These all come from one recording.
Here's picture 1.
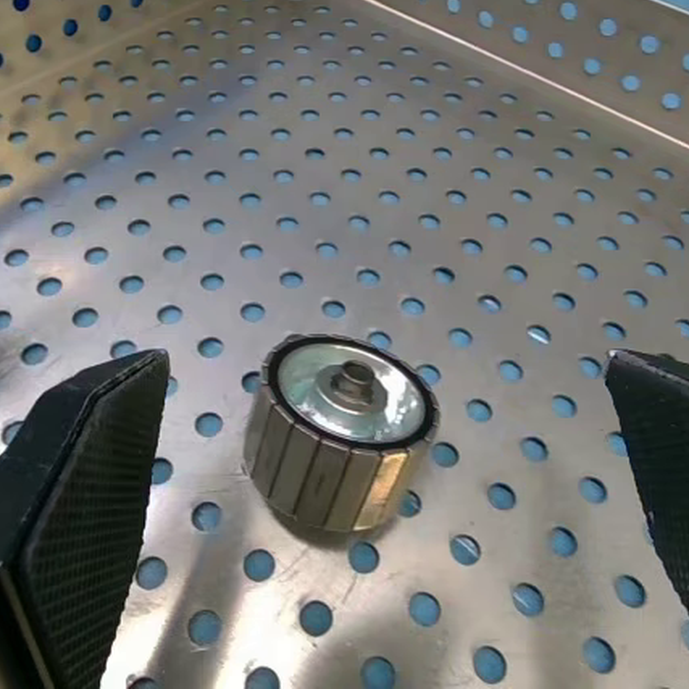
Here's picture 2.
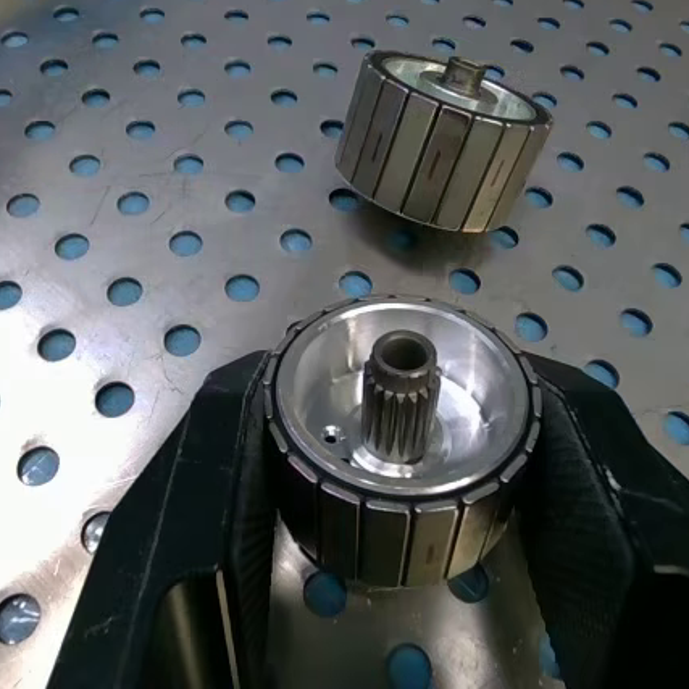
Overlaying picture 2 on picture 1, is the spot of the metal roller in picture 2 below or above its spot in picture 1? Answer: above
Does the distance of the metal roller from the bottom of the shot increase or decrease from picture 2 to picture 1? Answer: decrease
